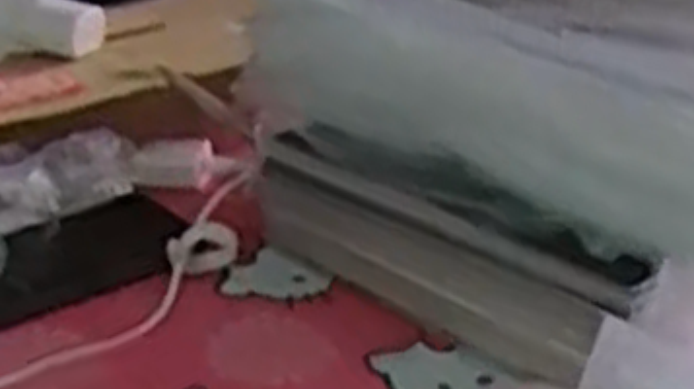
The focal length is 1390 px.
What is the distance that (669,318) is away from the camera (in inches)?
12.55

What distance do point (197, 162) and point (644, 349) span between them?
0.599m

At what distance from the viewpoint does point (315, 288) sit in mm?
754

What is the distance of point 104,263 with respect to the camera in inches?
30.29

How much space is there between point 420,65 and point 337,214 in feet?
0.356

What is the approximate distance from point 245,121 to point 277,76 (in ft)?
0.137

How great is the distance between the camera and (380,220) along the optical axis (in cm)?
72.5

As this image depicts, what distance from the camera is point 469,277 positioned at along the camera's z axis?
710mm

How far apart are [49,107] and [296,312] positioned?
192 millimetres

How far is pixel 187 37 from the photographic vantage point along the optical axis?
949 millimetres

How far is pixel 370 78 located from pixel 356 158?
68 mm

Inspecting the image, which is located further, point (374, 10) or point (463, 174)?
point (374, 10)

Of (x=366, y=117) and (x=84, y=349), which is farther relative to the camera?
(x=366, y=117)

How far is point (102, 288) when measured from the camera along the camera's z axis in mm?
755

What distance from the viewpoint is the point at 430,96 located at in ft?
2.554

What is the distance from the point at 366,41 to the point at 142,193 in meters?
0.162

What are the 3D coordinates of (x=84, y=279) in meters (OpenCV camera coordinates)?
(-0.138, 0.045, 0.760)

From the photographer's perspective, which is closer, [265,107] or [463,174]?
[463,174]

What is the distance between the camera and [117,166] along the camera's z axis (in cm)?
81.1

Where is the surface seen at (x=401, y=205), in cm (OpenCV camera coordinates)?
(2.8, 0.5, 71.7)

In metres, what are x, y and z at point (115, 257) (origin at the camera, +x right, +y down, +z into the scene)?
(-0.124, 0.035, 0.775)
